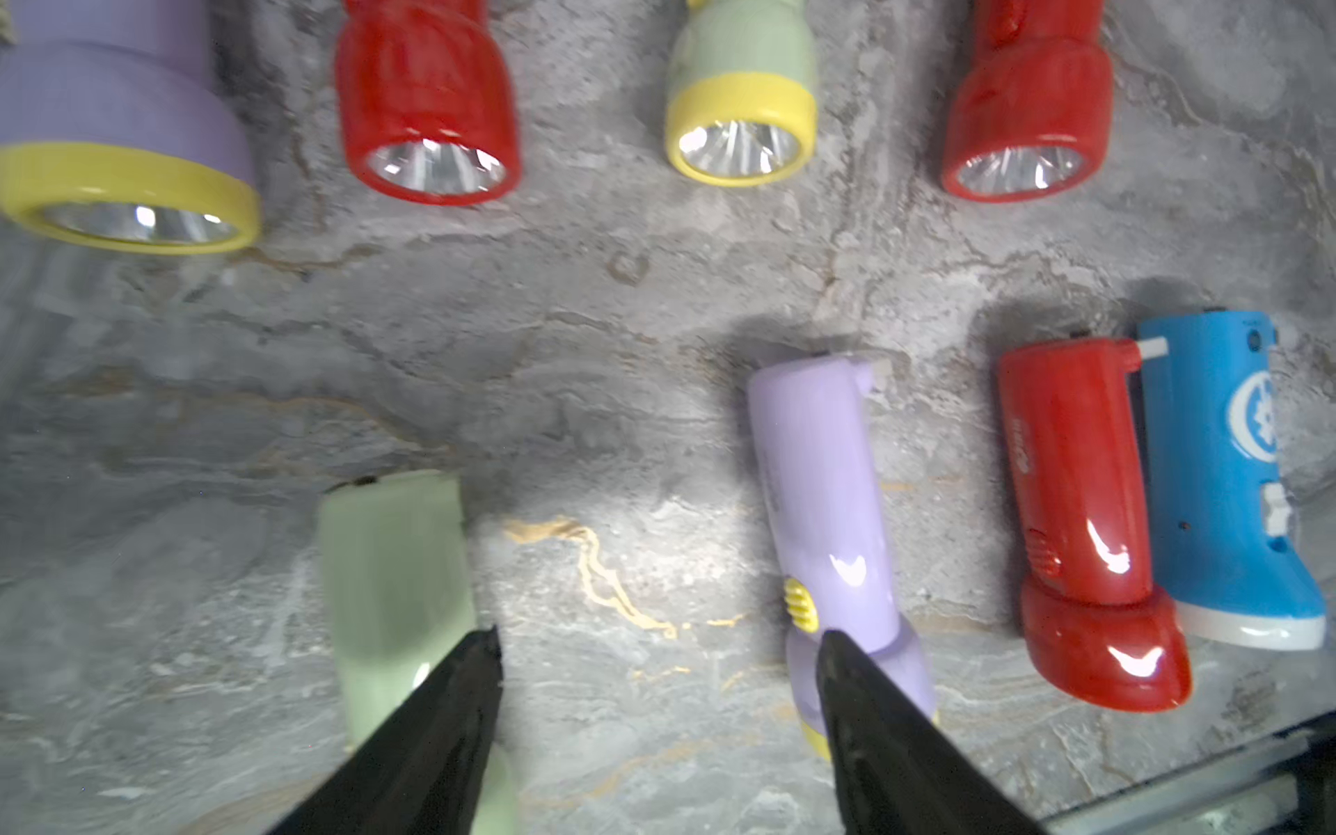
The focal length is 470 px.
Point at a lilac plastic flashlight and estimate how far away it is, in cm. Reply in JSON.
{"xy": [804, 398], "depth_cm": 14.9}
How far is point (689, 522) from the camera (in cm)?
17.4
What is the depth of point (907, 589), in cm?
19.1
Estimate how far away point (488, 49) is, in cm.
12.7
